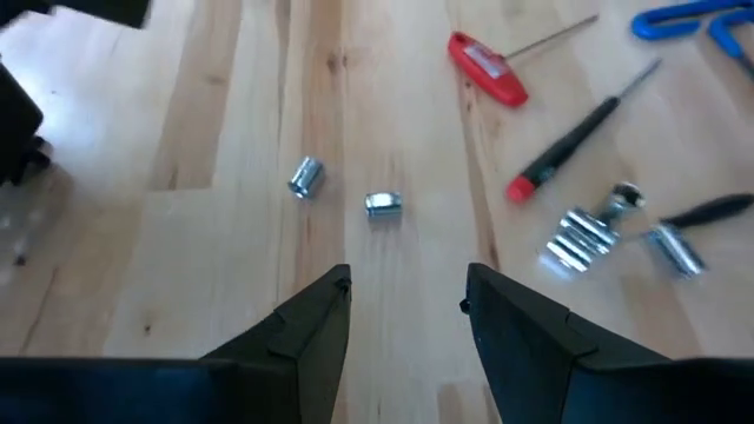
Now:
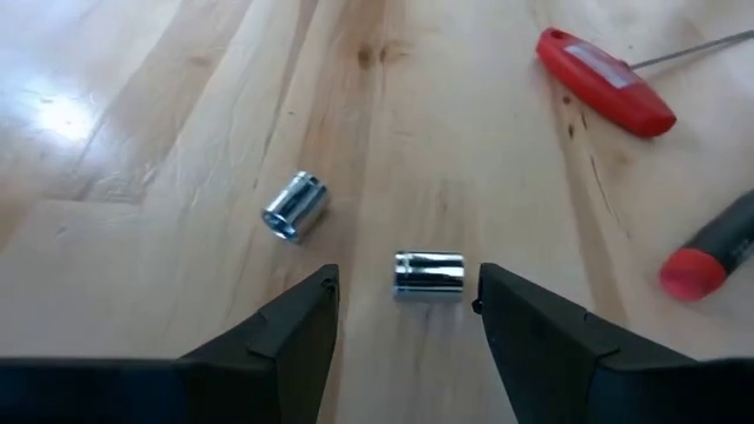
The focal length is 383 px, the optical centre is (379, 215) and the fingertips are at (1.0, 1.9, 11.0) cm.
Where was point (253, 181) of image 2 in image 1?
[276, 163]
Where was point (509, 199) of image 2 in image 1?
[430, 157]
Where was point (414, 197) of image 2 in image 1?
[374, 161]
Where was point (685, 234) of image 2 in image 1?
[523, 167]
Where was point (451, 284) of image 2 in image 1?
[397, 209]
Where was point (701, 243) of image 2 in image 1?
[526, 173]
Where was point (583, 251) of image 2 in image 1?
[471, 183]
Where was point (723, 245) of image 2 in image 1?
[536, 173]
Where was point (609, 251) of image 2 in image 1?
[485, 181]
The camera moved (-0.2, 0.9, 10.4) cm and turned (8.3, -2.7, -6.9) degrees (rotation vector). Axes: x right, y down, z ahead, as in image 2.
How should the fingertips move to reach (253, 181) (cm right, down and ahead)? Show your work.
Match in image 1: (276, 163)
Lens distortion: small
Without the rotation = (276, 163) rotated by (-8.3, 2.7, 6.9) degrees = (300, 208)
Parallax in x = 300 − 253 = 47 px
Pixels from centre = 300 − 379 = -79 px
Depth = (focal length × move right − pixels from centre × move ahead) ÷ parallax = (383 × (-0.2) − (-79) × 10.4) ÷ 47 = (-76.6 − (-821.6)) ÷ 47 = 745 ÷ 47 = 15.9 cm
Right of the camera = (x − centre x) × depth ÷ focal length = (253 − 379) × 15.9 ÷ 383 = -5.2 cm
Down from the camera = (y − centre y) × depth ÷ focal length = (181 − 215) × 15.9 ÷ 383 = -1.4 cm
From the fingertips = (right, down, depth) − fingertips = (-5.2, -1.4, 15.9) − (1.0, 1.9, 11.0) = (-6.2, -3.3, 4.9) cm
Between the fingers? no
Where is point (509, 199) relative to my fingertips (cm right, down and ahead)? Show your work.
Match in image 1: (430, 157)
Lens distortion: small
Without the rotation = (430, 157) rotated by (-8.3, 2.7, 6.9) degrees = (451, 220)
Parallax in x = 451 − 509 = -58 px
Pixels from centre = 451 − 379 = 72 px
Depth = (focal length × move right − pixels from centre × move ahead) ÷ parallax = (383 × (-0.2) − 72 × 10.4) ÷ (-58) = (-76.6 − 748.8) ÷ (-58) = -825.4 ÷ (-58) = 14.2 cm
Right of the camera = (x − centre x) × depth ÷ focal length = (509 − 379) × 14.2 ÷ 383 = 4.8 cm
Down from the camera = (y − centre y) × depth ÷ focal length = (199 − 215) × 14.2 ÷ 383 = -0.6 cm
From the fingertips = (right, down, depth) − fingertips = (4.8, -0.6, 14.2) − (1.0, 1.9, 11.0) = (3.8, -2.5, 3.2) cm
Between the fingers? no
